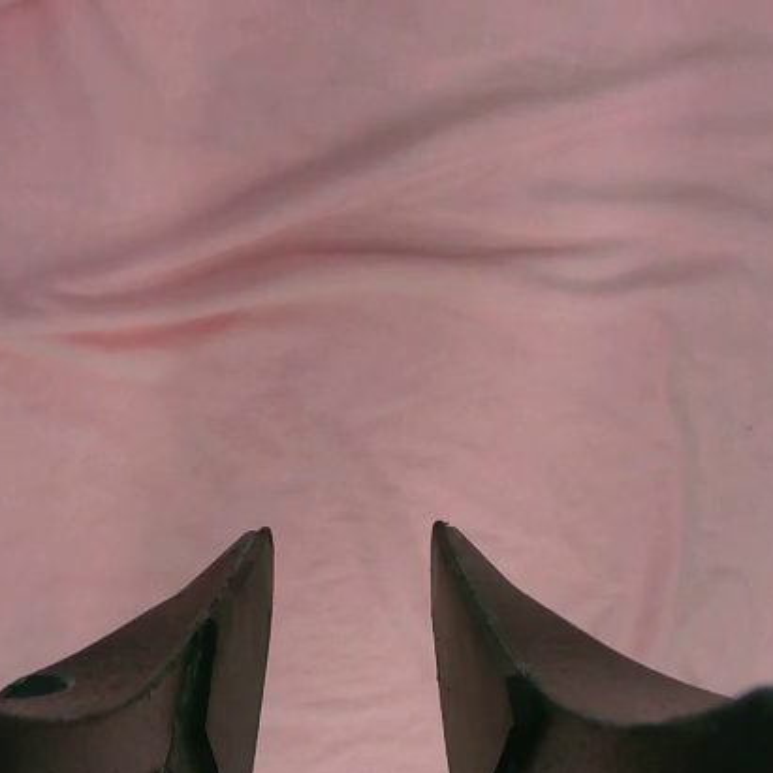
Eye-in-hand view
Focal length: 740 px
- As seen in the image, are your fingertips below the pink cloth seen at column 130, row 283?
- Yes.
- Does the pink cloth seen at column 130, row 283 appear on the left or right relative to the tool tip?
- For the pink cloth seen at column 130, row 283, it's left.
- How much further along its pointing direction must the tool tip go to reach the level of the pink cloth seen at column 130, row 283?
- 12.4 cm ahead.
